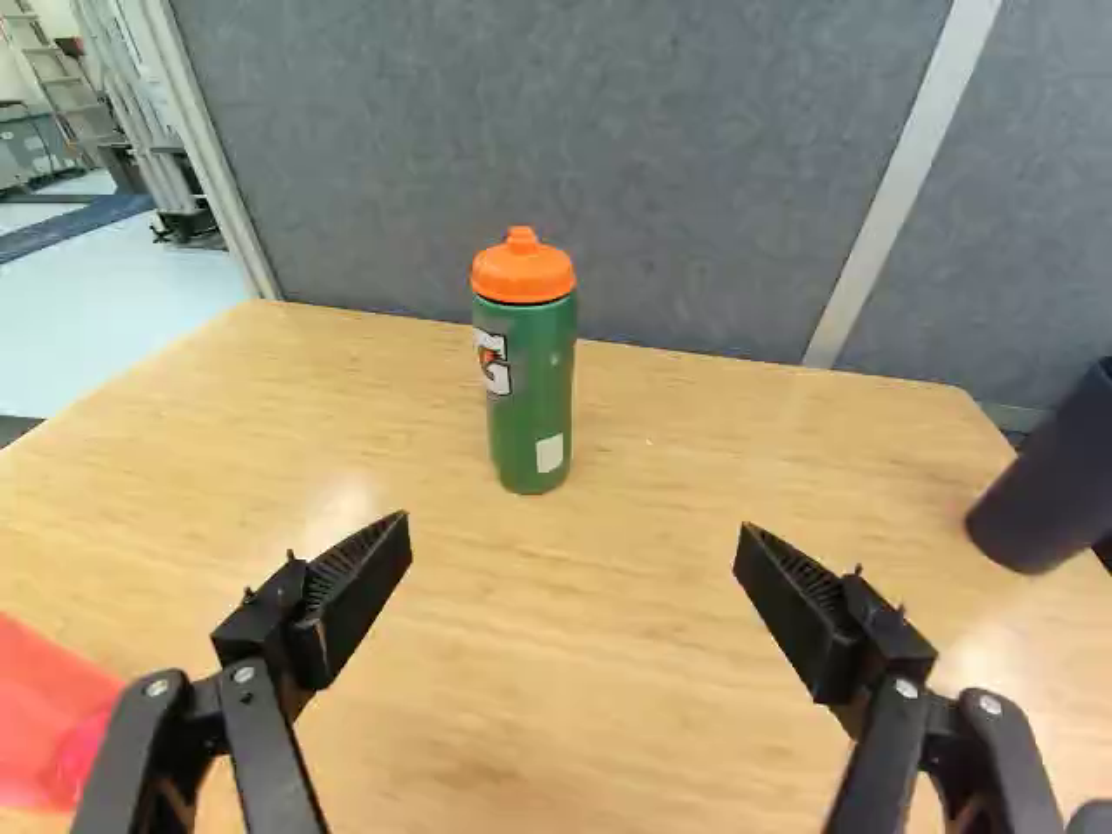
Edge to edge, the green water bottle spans 6.7 cm.
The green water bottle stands 21.3 cm high.
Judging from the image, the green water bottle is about 21.7 cm long.
